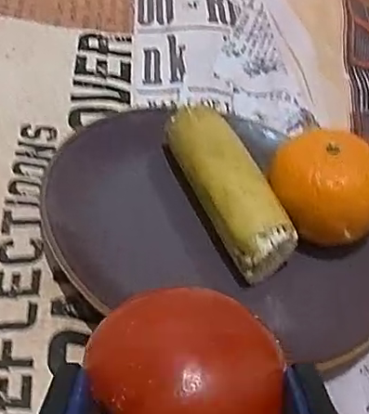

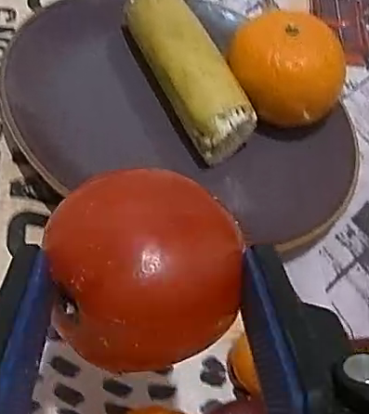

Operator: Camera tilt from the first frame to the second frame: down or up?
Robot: Down
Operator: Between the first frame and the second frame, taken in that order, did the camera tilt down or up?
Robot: Down
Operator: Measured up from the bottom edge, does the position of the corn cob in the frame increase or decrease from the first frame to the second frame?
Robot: Increase
